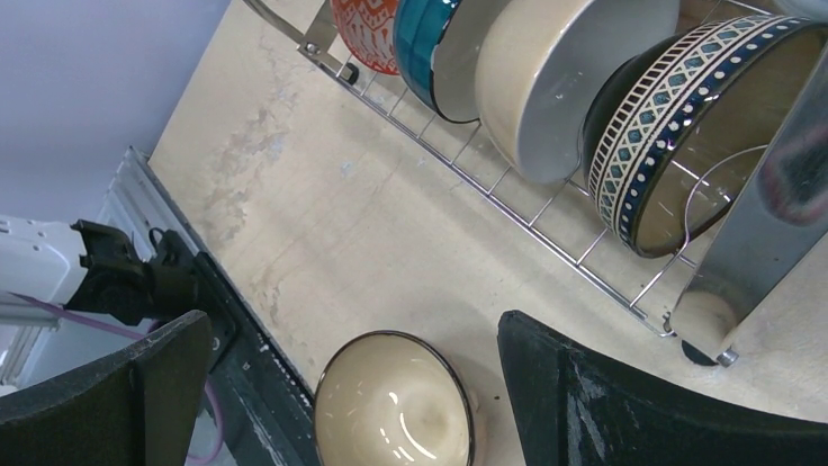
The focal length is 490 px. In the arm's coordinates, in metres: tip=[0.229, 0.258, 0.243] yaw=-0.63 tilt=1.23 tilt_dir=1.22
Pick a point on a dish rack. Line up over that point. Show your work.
Dish rack: pixel (644, 283)
Spot straight below the gripper: (570, 356)
Offset right in the image ≈ 0.050 m
Offset up in the image ≈ 0.044 m
Image right, in the arm's axes = (cos(yaw), sin(yaw)) = (cos(-0.63), sin(-0.63)) = (0.808, -0.589)
Image up, in the arm's axes = (-sin(yaw), cos(yaw)) = (0.589, 0.808)
Move = offset right * image right + offset up * image up = 0.050 * (0.808, -0.589) + 0.044 * (0.589, 0.808) = (0.066, 0.006) m
Goal = tip + move = (0.229, 0.258) + (0.066, 0.006) = (0.295, 0.264) m
Distance to move = sqrt(0.066^2 + 0.006^2) = 0.066 m
Lined up before the move (within 0.02 m)? 0.066 >= 0.02, so no
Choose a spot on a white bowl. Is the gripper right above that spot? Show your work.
White bowl: pixel (395, 435)
Spot straight below the gripper: (570, 356)
Offset right in the image ≈ -0.139 m
Offset up in the image ≈ -0.057 m
Image right, in the arm's axes = (cos(yaw), sin(yaw)) = (cos(-0.63), sin(-0.63)) = (0.808, -0.589)
Image up, in the arm's axes = (-sin(yaw), cos(yaw)) = (0.589, 0.808)
Move = offset right * image right + offset up * image up = -0.139 * (0.808, -0.589) + (-0.057) * (0.589, 0.808) = (-0.146, 0.036) m
Goal = tip + move = (0.229, 0.258) + (-0.146, 0.036) = (0.083, 0.294) m
Distance to move = sqrt((-0.146)^2 + 0.036^2) = 0.150 m
Lined up (within 0.02 m)? 0.150 >= 0.02, so no
